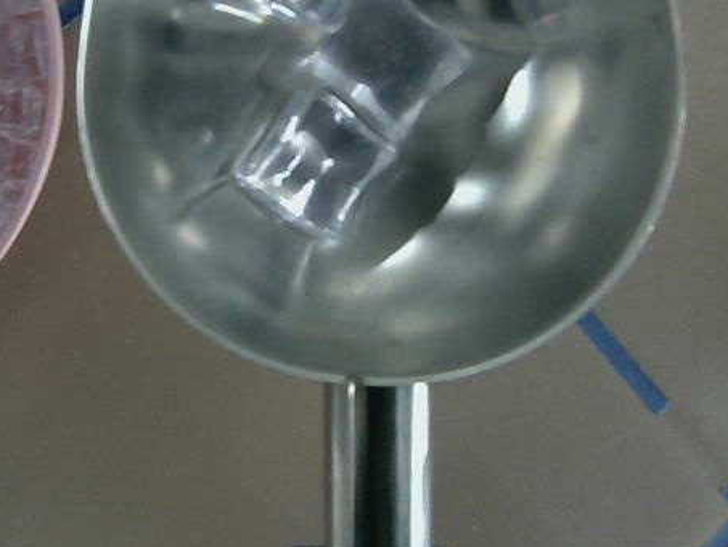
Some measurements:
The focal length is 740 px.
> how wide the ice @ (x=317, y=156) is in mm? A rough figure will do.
21
